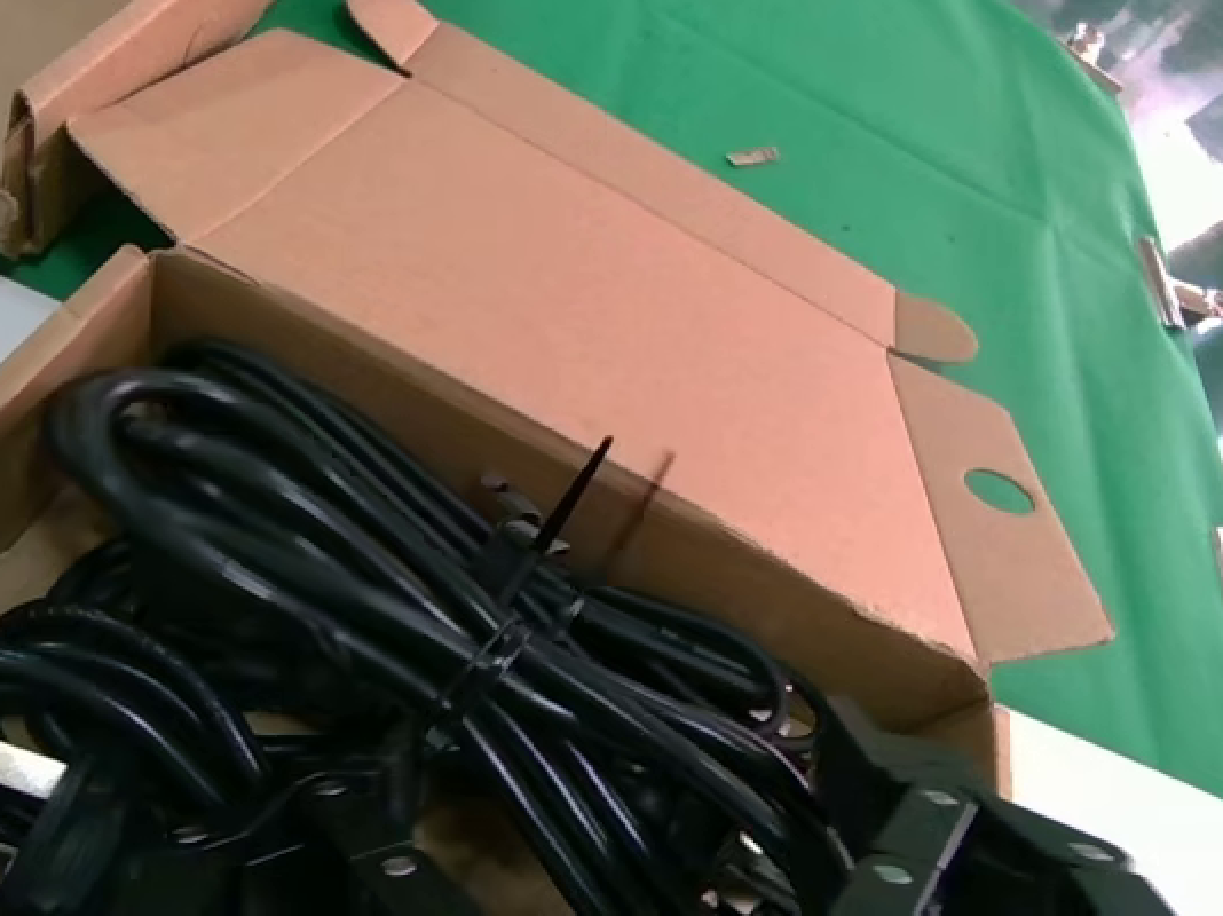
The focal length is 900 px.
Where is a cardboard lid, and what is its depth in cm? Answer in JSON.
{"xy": [578, 296], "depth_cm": 28.8}
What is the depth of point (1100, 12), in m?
3.374
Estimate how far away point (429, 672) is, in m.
0.146
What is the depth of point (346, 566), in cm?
15.3
